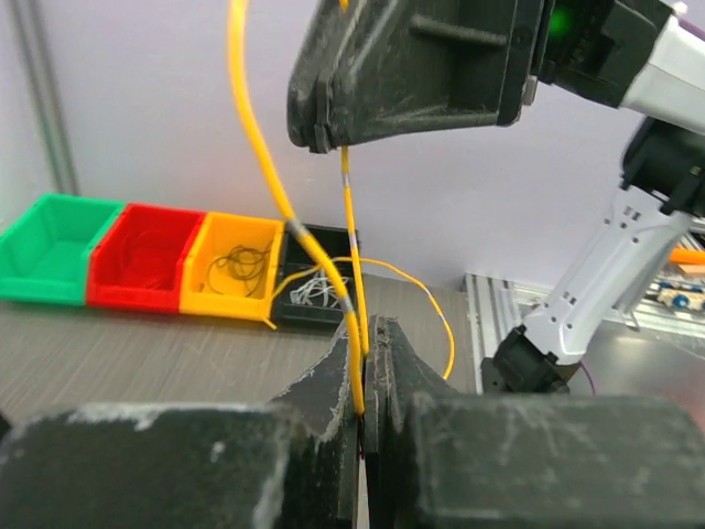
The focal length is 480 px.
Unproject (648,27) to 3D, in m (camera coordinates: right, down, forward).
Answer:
(0.150, -0.120, 0.230)

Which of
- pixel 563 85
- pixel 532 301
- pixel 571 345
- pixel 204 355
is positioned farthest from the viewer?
pixel 532 301

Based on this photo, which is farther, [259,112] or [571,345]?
[259,112]

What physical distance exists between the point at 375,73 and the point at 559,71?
192mm

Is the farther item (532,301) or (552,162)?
(532,301)

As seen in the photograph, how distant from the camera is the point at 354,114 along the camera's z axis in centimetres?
9.6

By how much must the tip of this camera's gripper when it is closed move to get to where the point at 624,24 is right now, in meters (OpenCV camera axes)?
(0.129, -0.138, 0.078)

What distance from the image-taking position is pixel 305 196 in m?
0.827

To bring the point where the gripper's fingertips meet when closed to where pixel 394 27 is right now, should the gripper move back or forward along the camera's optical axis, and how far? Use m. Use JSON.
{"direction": "back", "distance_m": 0.047}

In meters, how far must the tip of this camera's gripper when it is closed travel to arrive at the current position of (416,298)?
0.660

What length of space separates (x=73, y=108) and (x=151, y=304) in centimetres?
37.7

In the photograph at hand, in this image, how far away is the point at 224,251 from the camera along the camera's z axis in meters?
0.785

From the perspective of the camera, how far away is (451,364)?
2.260ft

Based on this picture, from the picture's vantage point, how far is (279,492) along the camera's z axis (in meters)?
0.031

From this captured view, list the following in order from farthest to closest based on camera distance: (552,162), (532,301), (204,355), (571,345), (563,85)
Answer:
(532,301) > (552,162) > (204,355) > (571,345) > (563,85)

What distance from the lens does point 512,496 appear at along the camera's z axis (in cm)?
3.0

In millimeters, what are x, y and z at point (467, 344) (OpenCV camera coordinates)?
(179, 124, 728)

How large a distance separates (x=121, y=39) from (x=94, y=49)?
50 mm

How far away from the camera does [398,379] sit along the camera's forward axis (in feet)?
0.295

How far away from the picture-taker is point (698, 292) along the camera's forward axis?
894 mm

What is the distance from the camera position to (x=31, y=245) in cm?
71.0

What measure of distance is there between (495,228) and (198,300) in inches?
19.45

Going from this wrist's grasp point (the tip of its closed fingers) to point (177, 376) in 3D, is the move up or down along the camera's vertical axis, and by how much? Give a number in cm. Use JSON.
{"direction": "down", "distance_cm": 12.2}

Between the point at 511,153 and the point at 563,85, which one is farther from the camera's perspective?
the point at 511,153

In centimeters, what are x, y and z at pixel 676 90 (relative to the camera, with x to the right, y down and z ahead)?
(22.2, -11.9, 31.1)

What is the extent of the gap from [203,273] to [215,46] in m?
0.332

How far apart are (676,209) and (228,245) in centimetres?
61.7
